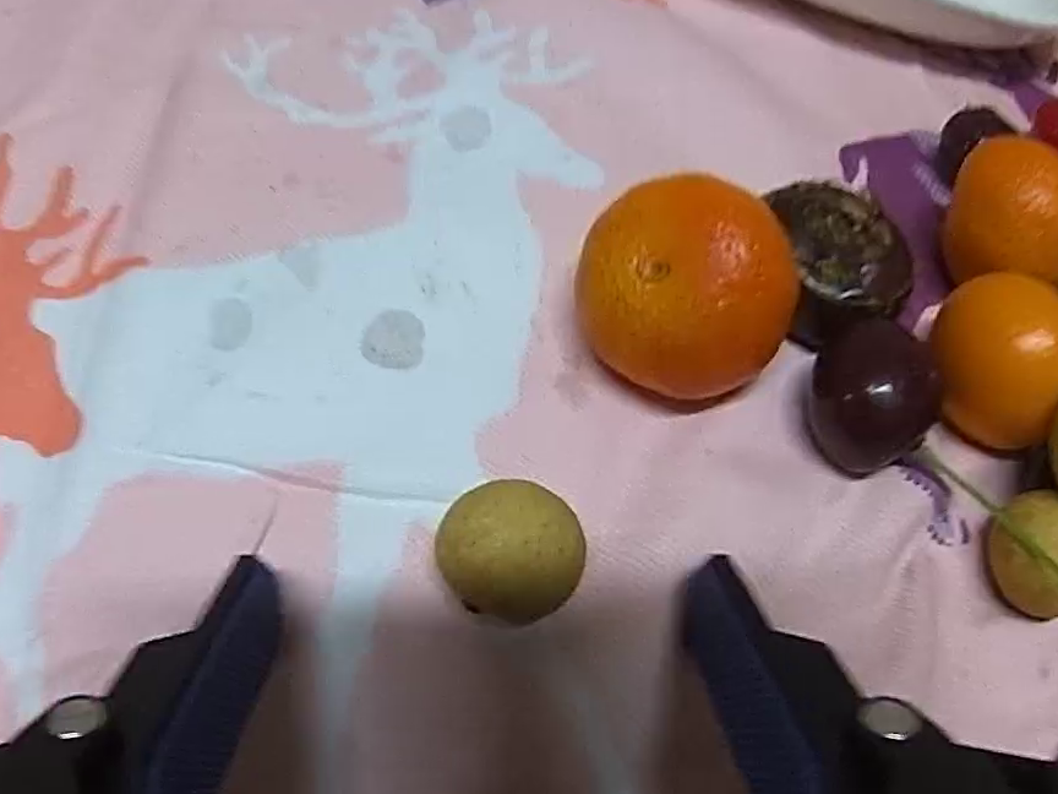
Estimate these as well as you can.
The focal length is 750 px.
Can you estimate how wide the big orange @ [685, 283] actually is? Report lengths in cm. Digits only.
4.2
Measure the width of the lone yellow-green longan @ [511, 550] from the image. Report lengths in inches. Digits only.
0.9
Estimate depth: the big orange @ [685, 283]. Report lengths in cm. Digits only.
13.0
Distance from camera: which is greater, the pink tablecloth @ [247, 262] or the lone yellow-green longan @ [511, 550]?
pink tablecloth
